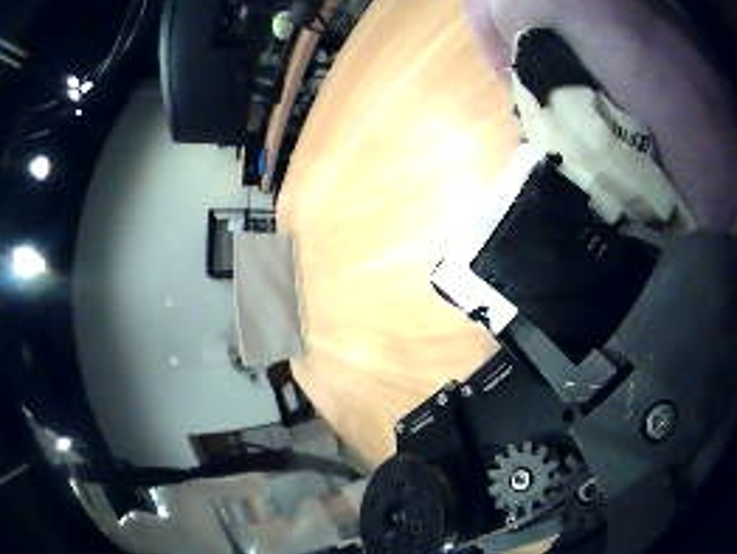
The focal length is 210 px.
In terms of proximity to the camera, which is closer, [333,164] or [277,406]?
[333,164]

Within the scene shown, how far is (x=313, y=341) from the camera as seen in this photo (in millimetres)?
459

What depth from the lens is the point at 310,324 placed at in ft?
1.537

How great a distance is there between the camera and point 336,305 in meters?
0.317

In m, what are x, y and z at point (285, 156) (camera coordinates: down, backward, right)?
(-1.475, -2.286, -1.053)

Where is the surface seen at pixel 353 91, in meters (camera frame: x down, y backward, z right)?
(-0.258, -0.230, -0.026)

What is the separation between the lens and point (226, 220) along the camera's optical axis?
2.595m

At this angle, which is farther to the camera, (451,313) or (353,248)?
(353,248)

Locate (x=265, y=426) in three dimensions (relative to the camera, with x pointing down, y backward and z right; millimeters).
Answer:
(1988, -2326, -1363)

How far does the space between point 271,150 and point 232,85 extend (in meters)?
0.276

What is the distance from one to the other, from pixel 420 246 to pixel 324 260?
22.1 centimetres

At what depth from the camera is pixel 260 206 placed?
2871 millimetres

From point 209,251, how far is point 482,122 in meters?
2.979

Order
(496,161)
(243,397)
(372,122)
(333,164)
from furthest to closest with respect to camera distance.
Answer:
1. (243,397)
2. (333,164)
3. (372,122)
4. (496,161)

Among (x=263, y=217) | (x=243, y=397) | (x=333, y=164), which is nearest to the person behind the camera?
(x=333, y=164)

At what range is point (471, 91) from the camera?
0.315 ft

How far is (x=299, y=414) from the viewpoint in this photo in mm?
2482

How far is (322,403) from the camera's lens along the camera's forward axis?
0.481 meters

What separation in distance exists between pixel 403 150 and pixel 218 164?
144.45 inches

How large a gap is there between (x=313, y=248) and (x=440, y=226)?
30.4 cm

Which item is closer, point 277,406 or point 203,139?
point 203,139

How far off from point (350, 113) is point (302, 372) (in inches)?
27.35

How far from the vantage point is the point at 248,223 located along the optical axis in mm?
2634
